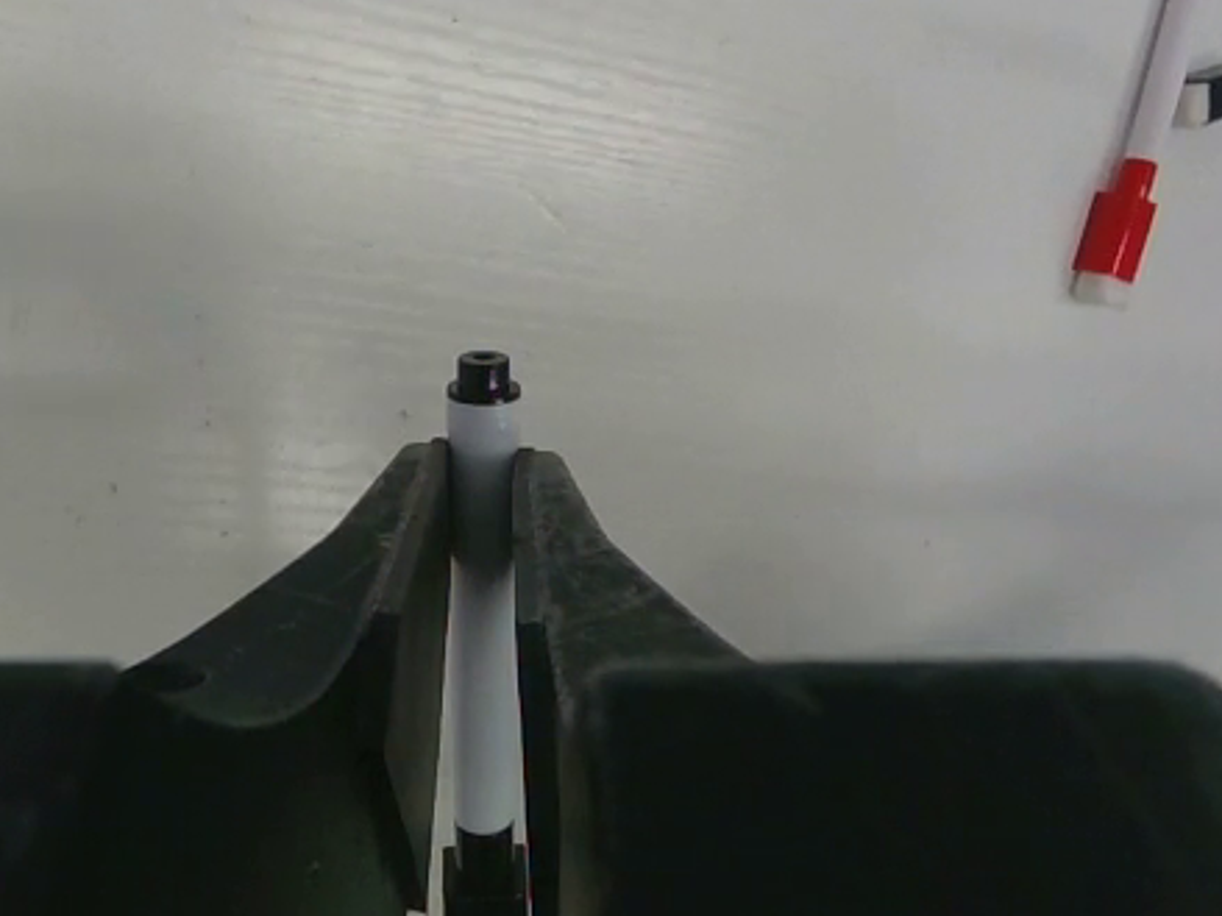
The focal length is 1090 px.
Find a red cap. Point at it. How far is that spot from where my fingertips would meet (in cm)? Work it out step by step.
Where the fingertips would meet: pixel (482, 471), depth ≈ 14.9 cm
Red cap: pixel (1120, 218), depth ≈ 29.8 cm
Forward = object depth − fingertip depth = 29.8 − 14.9 = 14.9 cm
Right of the fingertips ≈ 17.0 cm
Down from the fingertips ≈ -5.3 cm
Total distance = √(forward² + right² + down²) = √(14.9² + 17.0² + (-5.3)²) = 23.2 cm
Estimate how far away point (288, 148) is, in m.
0.20
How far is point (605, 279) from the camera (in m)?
0.24
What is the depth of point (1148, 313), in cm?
32.3
